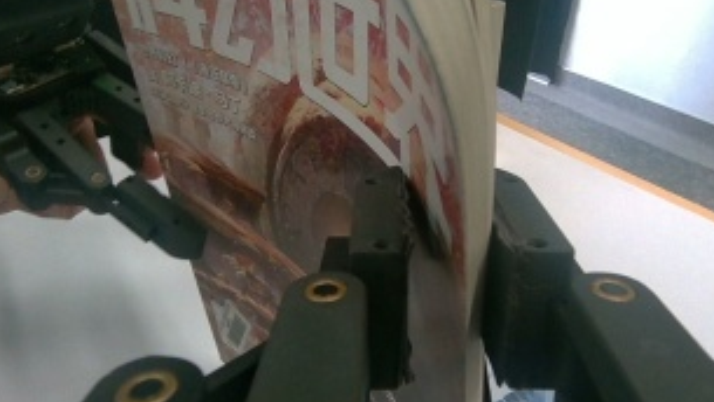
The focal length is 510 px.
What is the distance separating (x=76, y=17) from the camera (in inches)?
8.33

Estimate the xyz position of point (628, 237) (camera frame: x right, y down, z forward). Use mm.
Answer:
(222, 30, 401)

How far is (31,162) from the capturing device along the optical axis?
213 millimetres

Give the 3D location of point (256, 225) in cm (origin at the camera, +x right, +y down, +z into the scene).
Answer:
(-3.5, 0.9, 18.5)

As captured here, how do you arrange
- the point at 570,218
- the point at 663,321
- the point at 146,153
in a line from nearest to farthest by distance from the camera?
the point at 663,321 < the point at 146,153 < the point at 570,218

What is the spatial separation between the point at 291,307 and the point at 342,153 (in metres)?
0.062

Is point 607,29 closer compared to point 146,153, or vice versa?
point 146,153

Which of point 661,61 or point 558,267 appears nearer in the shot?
point 558,267

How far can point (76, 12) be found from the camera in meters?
0.207

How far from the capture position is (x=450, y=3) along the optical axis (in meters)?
0.064

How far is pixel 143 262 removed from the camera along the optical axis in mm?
416

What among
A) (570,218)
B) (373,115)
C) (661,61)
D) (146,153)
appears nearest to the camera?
(373,115)

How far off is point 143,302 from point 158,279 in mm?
23

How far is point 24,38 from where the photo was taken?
0.661 feet

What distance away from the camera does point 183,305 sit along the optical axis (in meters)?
0.376

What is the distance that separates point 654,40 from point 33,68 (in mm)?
1806

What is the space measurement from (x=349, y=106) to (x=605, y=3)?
1.859 metres

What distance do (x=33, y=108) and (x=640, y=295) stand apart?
236 millimetres

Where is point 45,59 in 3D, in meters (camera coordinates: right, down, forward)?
(-0.132, -0.061, 0.223)

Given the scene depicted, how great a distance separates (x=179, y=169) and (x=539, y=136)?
426 mm

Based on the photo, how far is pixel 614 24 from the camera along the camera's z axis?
164.7 centimetres

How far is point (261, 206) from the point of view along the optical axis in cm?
17.7

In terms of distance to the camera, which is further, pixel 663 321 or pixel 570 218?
pixel 570 218
